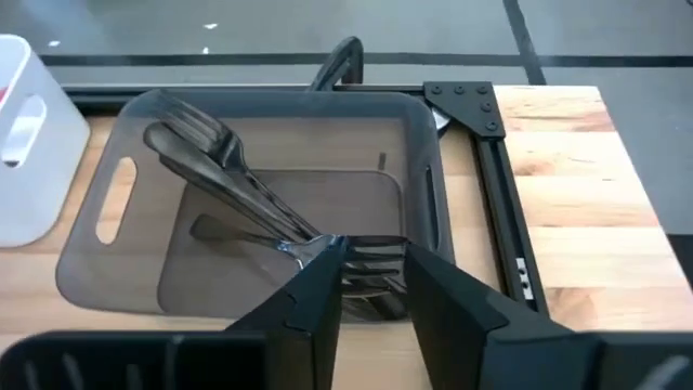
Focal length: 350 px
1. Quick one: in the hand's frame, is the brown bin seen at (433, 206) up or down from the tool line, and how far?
down: 4.0 centimetres
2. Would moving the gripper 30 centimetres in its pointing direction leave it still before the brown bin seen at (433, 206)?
no
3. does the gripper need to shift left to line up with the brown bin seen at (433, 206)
no
